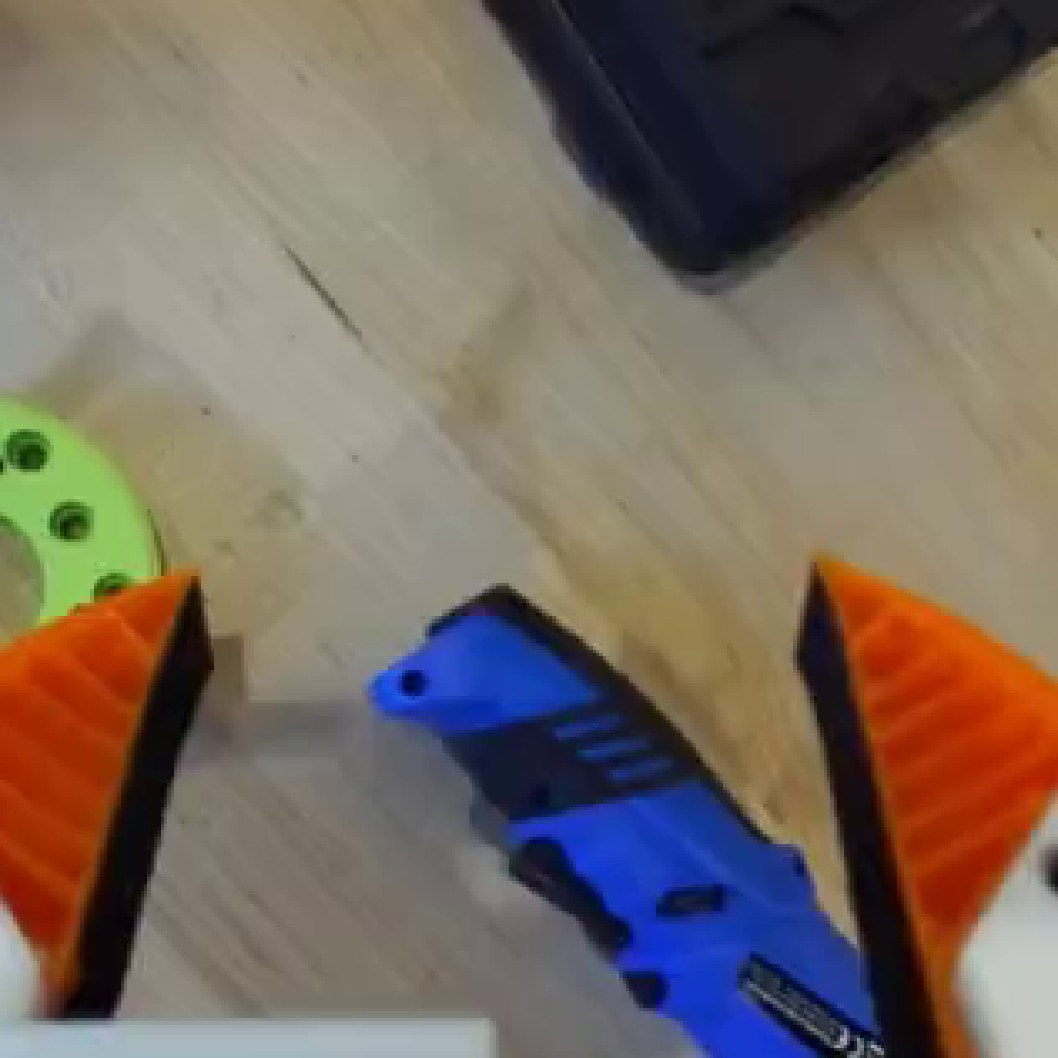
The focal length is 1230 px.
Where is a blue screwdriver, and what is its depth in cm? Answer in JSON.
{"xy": [654, 858], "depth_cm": 28.6}
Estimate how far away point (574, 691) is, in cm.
28.8
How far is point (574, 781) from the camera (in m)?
0.286
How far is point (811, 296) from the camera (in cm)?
35.9
